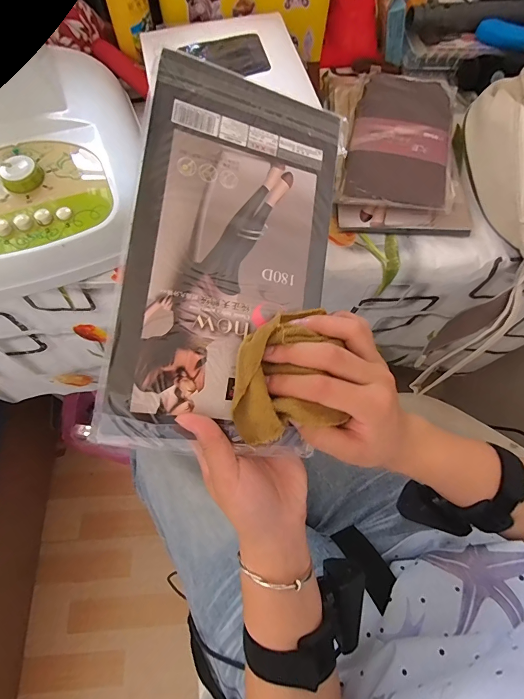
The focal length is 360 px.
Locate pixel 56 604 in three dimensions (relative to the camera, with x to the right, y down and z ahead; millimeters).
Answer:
(-500, 619, 875)

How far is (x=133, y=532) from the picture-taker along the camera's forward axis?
0.947 metres

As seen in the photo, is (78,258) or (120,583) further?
(120,583)

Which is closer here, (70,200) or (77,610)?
(70,200)

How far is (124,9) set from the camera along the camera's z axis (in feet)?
1.399

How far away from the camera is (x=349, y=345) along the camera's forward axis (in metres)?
0.263

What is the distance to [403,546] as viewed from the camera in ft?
1.336

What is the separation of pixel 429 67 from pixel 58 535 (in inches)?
49.02

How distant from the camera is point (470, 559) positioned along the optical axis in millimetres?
312

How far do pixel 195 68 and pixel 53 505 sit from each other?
1049mm

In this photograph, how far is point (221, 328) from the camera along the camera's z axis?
251mm

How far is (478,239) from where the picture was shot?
394 millimetres

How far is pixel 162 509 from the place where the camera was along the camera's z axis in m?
0.507

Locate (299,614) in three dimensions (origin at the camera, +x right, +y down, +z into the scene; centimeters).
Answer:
(2.7, 19.3, 26.2)

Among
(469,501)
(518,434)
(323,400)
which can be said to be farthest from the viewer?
(518,434)

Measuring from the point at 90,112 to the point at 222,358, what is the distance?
1.099 ft

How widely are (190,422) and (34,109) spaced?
0.382 meters

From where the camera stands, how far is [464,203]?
0.400 metres

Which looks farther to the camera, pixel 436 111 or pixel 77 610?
pixel 77 610

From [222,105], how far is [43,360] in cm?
41.9

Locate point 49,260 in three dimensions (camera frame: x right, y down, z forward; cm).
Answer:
(-19.5, -8.2, 32.9)

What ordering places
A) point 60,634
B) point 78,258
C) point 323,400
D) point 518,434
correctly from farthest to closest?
point 60,634
point 518,434
point 78,258
point 323,400

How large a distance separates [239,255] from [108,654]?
103.4 cm
